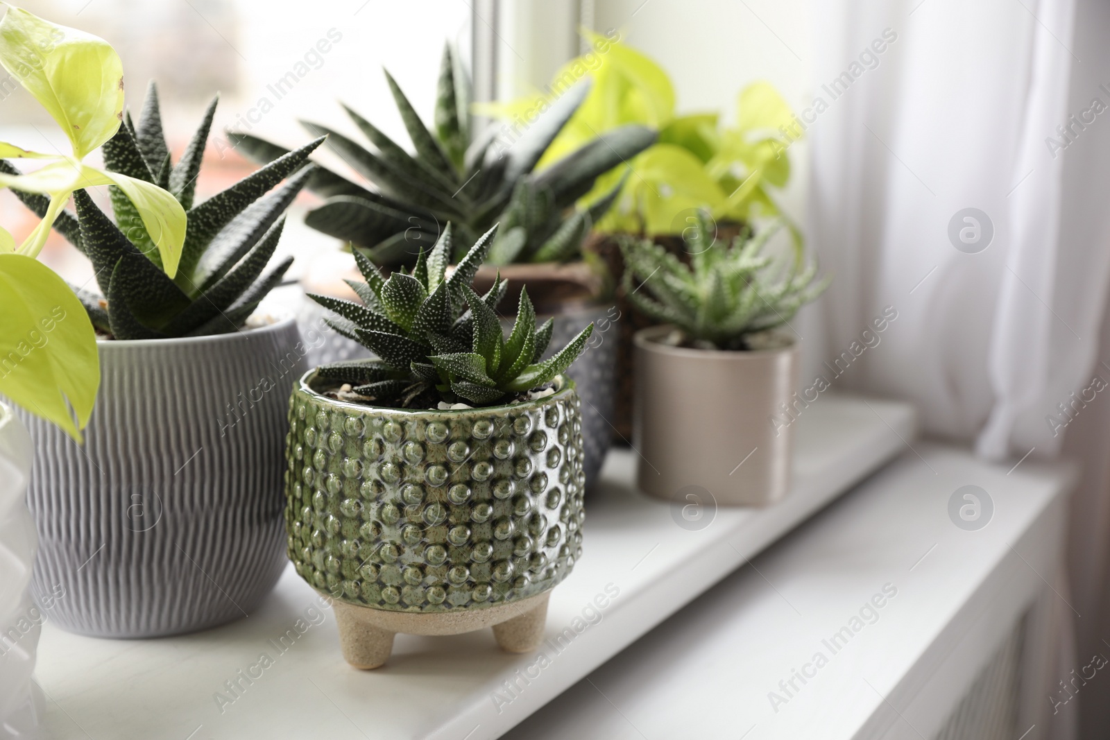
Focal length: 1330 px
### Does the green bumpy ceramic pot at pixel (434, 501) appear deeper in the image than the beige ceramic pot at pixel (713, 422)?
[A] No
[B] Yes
[A]

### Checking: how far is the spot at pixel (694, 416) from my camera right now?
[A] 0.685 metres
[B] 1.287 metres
[A]

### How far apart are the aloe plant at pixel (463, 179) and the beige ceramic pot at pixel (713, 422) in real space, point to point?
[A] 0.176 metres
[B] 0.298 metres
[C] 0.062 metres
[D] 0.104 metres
[A]

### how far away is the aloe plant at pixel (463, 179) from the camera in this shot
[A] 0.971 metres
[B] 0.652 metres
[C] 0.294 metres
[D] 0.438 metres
[B]

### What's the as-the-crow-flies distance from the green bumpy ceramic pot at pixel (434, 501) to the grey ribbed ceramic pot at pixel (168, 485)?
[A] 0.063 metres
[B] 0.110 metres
[B]

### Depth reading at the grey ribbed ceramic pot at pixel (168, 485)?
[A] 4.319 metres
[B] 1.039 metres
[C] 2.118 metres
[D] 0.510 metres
[D]

